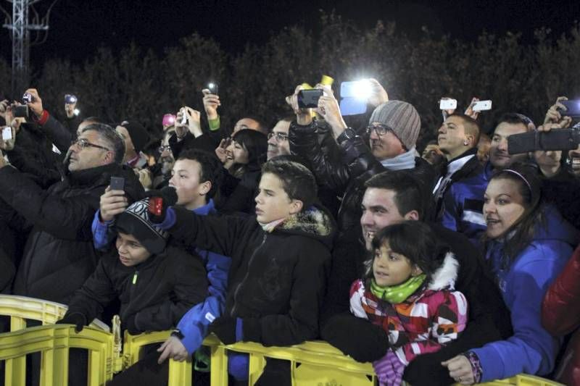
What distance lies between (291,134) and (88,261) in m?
1.38

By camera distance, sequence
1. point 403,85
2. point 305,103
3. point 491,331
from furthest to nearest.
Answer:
point 403,85
point 305,103
point 491,331

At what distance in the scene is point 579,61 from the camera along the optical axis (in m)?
25.9

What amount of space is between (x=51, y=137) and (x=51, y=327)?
3.34 m

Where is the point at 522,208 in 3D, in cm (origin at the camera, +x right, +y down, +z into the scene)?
(105, 7, 373)

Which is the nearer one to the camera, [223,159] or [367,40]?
[223,159]

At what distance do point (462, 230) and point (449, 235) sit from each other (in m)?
1.49

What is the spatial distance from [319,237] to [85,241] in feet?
5.26

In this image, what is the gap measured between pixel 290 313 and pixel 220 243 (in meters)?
0.63

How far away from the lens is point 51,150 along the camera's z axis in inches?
304

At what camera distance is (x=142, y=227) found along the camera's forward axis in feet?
13.2

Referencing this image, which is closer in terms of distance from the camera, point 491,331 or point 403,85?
point 491,331

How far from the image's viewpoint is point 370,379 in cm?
335

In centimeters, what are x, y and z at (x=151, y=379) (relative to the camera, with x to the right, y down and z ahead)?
(-63, 85, 374)

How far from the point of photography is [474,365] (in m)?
3.03

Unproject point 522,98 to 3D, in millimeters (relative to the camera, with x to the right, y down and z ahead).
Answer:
(7635, -3097, 27016)

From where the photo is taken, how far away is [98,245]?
434 centimetres

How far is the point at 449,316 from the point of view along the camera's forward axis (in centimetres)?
313

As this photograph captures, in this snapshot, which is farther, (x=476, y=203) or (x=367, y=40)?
(x=367, y=40)

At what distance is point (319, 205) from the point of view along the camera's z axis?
400cm

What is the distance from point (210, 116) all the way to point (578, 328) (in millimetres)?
4064

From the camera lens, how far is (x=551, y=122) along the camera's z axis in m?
4.61

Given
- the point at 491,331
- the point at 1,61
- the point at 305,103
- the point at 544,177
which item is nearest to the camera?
the point at 491,331
